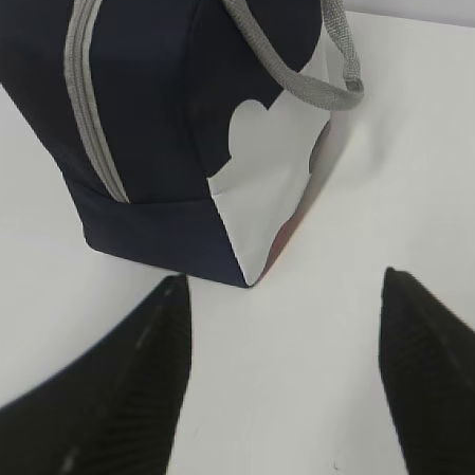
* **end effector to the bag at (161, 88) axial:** 15.8 cm.
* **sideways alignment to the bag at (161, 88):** Left 5.7 cm.
